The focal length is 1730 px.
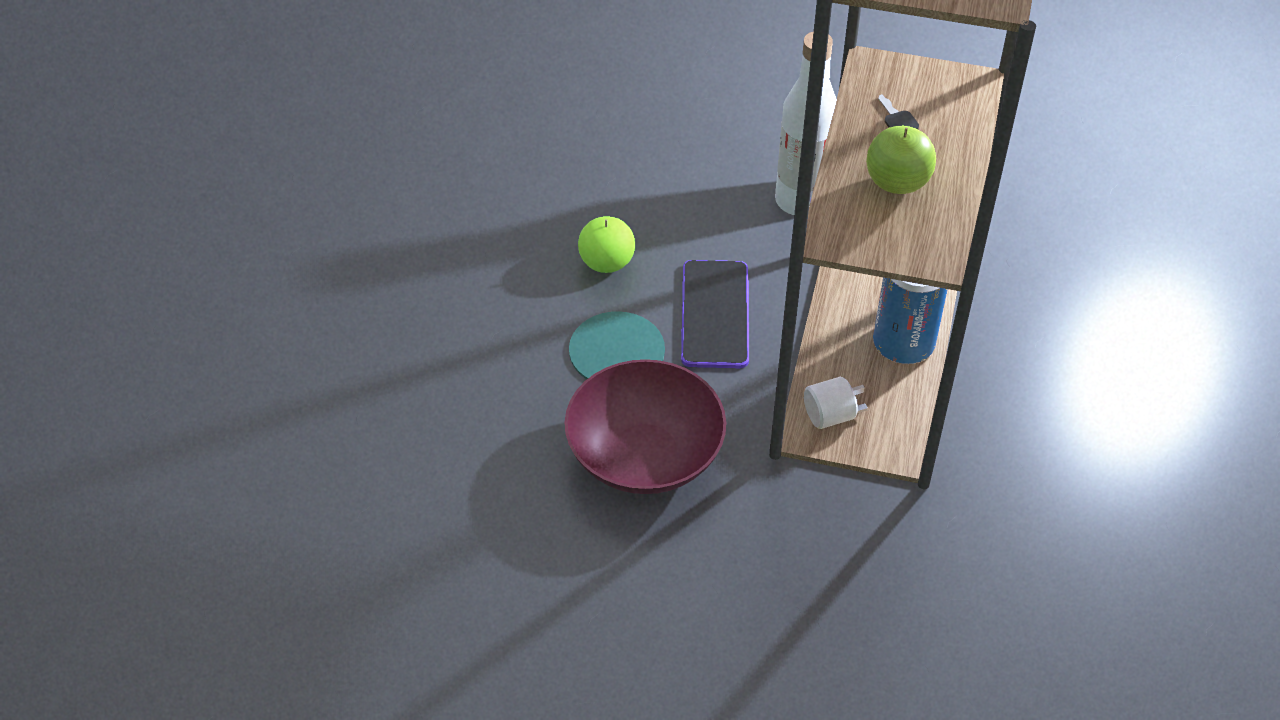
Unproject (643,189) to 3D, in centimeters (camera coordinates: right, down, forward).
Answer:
(0.4, -19.5, 198.0)

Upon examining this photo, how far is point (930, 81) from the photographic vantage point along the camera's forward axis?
165.7 cm

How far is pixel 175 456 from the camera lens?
5.709 feet

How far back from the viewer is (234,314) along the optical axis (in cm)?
185.9

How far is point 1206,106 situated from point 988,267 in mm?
394

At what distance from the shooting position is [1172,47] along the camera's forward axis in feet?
7.016

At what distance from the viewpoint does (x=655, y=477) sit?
172.0 centimetres

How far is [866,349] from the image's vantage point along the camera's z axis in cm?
182.1

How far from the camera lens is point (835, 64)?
2.116 metres

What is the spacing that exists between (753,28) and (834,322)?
493mm

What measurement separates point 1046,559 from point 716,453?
13.14 inches

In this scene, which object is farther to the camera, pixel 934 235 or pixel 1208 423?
pixel 1208 423

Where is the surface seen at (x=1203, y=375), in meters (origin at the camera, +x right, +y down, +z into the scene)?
(0.590, 0.016, 1.811)

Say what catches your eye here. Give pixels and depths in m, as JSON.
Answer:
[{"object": "charger", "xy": [832, 402], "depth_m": 1.727}, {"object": "phone", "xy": [715, 314], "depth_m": 1.850}]

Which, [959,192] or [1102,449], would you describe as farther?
[1102,449]

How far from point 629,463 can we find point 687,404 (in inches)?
3.42

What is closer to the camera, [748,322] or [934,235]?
[934,235]

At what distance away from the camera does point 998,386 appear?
1.800 m
